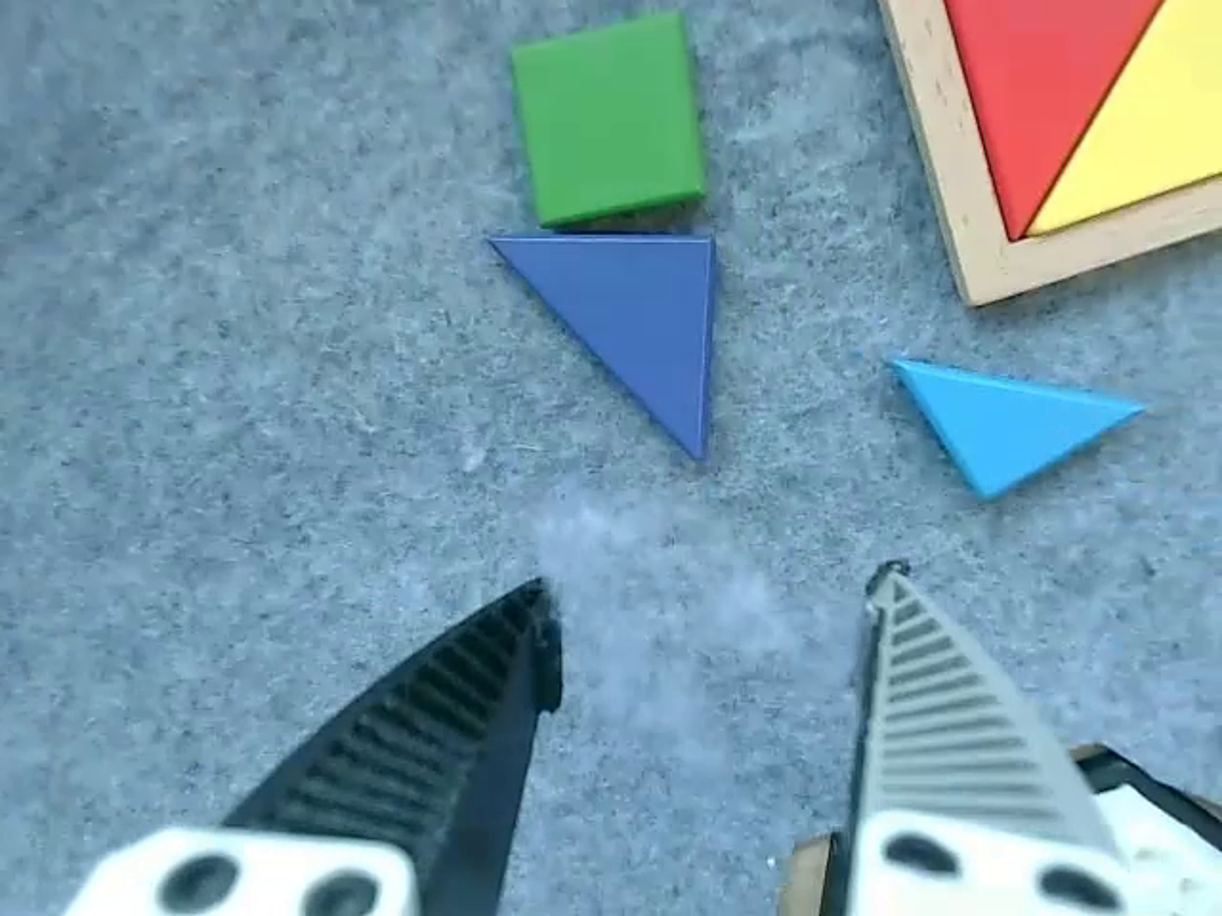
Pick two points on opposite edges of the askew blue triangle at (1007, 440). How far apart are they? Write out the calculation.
Real span ≈ 2.2 cm
Edges: (998, 495), (1018, 382)
Apparent span = √((1018 - 998)² + (495 - 382)²) = 115 px
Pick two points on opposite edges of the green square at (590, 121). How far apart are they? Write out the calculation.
Real span ≈ 3.3 cm
Edges: (524, 134), (693, 103)
Apparent span = √((693 - 524)² + (134 - 103)²) = 172 px
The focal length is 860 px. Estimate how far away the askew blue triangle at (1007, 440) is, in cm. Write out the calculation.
Depth = focal length × real span / apparent span = 860 × 2.2 / 115 = 16.5 cm
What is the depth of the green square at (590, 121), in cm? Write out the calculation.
Depth = focal length × real span / apparent span = 860 × 3.3 / 172 = 16.5 cm
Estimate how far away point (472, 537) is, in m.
0.199
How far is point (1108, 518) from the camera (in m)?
0.175
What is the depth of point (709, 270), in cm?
16.9
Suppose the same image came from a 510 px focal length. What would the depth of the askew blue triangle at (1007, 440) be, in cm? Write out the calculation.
Depth = focal length × real span / apparent span = 510 × 2.2 / 115 = 9.8 cm
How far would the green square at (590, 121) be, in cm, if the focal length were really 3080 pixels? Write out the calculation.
Depth = focal length × real span / apparent span = 3080 × 3.3 / 172 = 59.1 cm
